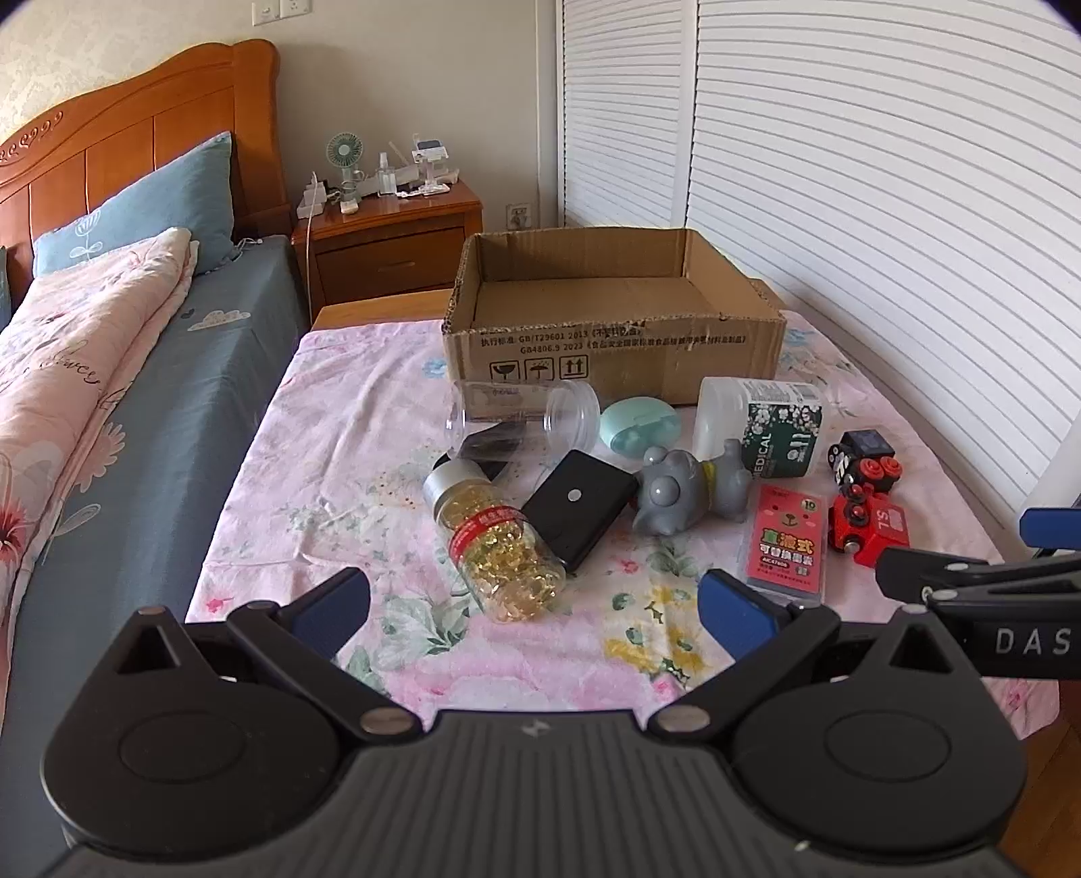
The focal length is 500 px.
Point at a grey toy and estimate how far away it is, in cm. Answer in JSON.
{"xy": [681, 489], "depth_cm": 27.3}
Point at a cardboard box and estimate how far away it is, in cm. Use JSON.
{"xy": [606, 327], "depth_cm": 33.1}
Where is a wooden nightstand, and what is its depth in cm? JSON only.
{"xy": [403, 245], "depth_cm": 113.5}
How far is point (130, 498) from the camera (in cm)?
44.0
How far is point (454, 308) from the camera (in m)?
0.358
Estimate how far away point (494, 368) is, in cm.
34.6
